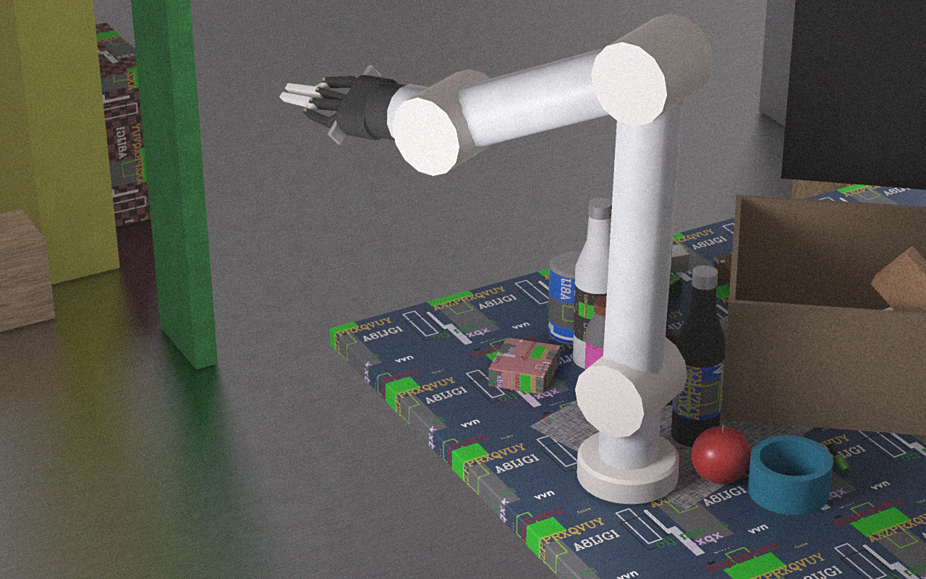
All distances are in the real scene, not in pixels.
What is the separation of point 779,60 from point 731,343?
2787 millimetres

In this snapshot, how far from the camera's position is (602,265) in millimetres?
2527

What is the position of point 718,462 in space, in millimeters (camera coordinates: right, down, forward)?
(302, 204, 2326)

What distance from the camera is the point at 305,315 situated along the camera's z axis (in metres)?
4.296

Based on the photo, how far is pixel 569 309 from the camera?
262.0cm

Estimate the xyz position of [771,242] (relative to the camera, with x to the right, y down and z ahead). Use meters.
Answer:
(0.420, -0.064, 2.684)

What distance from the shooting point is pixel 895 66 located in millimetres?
2797

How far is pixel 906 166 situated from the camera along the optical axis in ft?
9.403

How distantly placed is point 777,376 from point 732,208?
2325 mm

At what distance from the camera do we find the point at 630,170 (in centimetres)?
214.3

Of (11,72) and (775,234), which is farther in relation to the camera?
(11,72)

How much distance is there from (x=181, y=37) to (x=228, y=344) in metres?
0.741

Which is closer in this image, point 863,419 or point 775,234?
point 863,419

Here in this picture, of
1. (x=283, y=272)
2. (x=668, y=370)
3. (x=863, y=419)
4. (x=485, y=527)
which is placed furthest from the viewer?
(x=283, y=272)

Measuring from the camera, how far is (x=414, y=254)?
4.540 m

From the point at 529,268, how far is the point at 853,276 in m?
1.827

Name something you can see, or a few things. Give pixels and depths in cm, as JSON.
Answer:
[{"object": "plug", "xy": [839, 460], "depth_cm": 238.7}, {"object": "box", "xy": [524, 365], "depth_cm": 255.5}]

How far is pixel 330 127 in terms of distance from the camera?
237.1 cm
